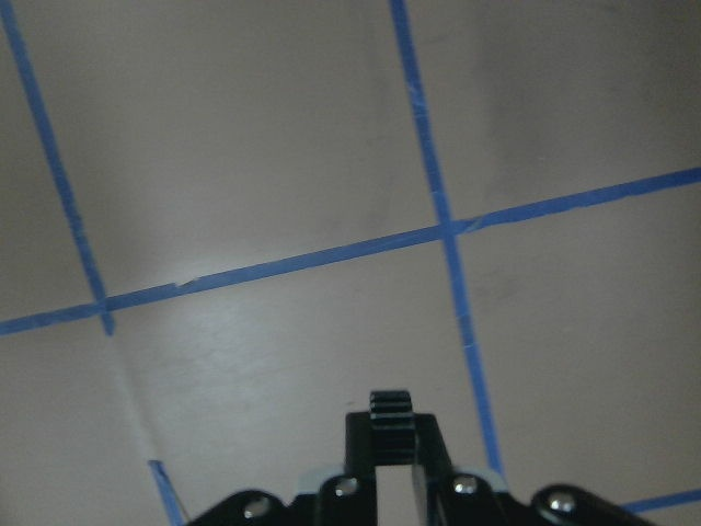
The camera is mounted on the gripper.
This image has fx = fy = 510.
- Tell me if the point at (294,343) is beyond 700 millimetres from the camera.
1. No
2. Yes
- 1
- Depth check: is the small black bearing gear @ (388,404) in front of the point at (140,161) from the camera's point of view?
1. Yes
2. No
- 1
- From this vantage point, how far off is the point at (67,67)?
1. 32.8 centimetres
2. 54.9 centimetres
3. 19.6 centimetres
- 1
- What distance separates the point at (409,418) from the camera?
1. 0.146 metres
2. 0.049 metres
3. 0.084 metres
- 1
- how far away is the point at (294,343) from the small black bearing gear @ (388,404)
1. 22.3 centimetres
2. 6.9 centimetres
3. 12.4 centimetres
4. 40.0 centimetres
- 1
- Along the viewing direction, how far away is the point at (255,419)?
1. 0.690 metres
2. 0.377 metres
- 2
